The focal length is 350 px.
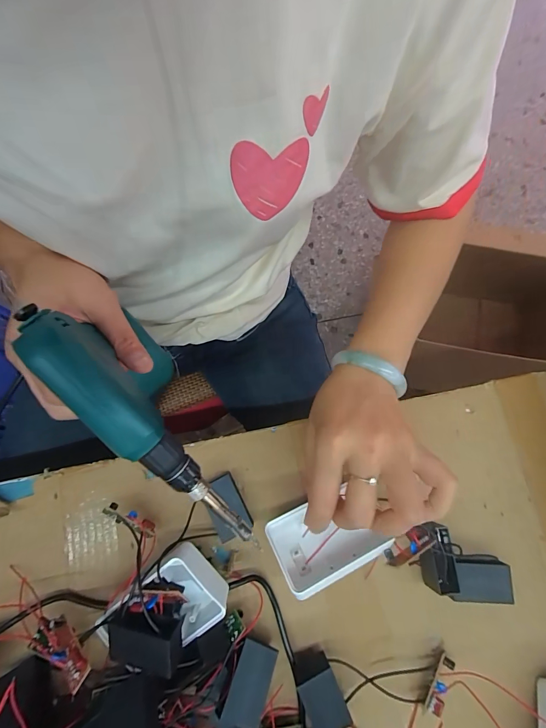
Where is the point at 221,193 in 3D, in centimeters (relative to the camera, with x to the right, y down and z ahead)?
(-3.3, -10.8, 21.9)

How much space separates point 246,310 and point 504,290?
3.394 ft

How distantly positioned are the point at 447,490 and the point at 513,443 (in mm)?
156

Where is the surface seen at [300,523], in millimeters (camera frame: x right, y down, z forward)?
(23, 135, 292)

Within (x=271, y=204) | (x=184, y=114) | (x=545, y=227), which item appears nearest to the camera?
(x=184, y=114)

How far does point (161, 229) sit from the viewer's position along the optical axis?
24.3 cm

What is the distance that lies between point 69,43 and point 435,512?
0.312 m

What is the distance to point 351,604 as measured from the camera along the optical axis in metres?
0.291

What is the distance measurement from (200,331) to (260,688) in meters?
0.315

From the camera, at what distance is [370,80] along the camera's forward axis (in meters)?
0.202

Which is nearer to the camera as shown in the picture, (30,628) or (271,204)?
(271,204)

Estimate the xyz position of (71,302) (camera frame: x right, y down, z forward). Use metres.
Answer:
(-0.138, -0.042, 0.237)

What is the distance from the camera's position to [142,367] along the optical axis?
244mm

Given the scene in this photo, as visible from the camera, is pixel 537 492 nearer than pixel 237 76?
No

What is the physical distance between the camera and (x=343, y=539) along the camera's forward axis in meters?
0.276

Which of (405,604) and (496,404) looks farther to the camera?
(496,404)

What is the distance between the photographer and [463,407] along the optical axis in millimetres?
329

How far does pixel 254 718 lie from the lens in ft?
0.800

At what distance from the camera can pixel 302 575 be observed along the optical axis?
0.268 meters

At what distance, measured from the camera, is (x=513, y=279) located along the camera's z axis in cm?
107.5

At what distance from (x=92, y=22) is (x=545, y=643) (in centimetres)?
50.6

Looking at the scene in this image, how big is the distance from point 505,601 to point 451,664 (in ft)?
0.214

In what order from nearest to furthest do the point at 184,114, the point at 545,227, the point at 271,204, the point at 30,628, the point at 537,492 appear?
the point at 184,114 → the point at 271,204 → the point at 30,628 → the point at 537,492 → the point at 545,227
